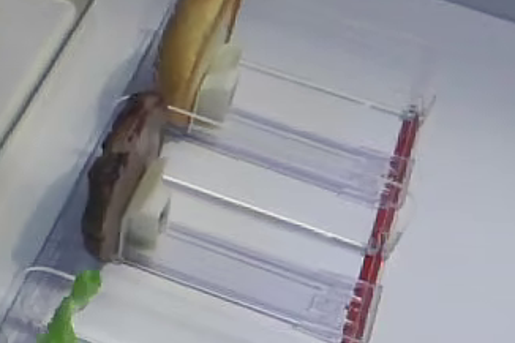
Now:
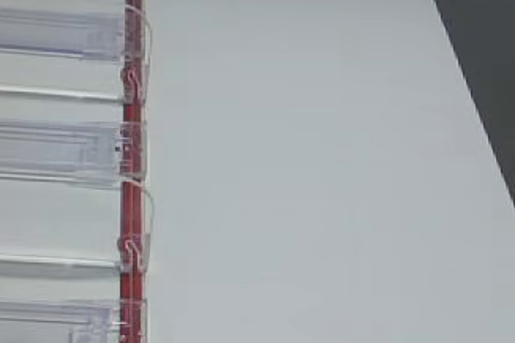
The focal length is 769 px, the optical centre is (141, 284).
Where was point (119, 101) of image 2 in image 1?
[362, 250]
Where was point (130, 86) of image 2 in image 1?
[377, 237]
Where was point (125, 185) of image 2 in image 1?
out of view
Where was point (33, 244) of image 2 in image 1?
out of view
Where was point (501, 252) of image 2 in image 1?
out of view
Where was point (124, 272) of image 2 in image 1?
out of view
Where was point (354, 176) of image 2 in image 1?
out of view
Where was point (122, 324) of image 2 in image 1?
out of view
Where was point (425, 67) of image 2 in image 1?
out of view
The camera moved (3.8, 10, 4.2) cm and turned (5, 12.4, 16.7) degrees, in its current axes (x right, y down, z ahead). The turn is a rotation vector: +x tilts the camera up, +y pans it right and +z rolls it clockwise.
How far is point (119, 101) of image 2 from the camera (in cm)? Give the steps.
Same point in image 1: (362, 250)
Lens distortion: small
Without the rotation = (362, 250) rotated by (-5, -12.4, -16.7) degrees = (183, 280)
Parallax in y = 280 - 101 = 179 px
Pixels from centre = 280 - 284 = -4 px
Depth = (focal length * move down - pixels from centre * move ahead) / parallax = (769 * 10 - (-4) * 4.2) / 179 = (7690 - (-16.8)) / 179 = 7706.8 / 179 = 43.1 cm
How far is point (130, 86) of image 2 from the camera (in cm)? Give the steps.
Same point in image 1: (377, 237)
Lens distortion: small
Without the rotation = (377, 237) rotated by (-5, -12.4, -16.7) degrees = (193, 265)
Parallax in y = 265 - 86 = 179 px
Pixels from centre = 265 - 284 = -19 px
Depth = (focal length * move down - pixels from centre * move ahead) / parallax = (769 * 10 - (-19) * 4.2) / 179 = (7690 - (-79.8)) / 179 = 7769.8 / 179 = 43.4 cm
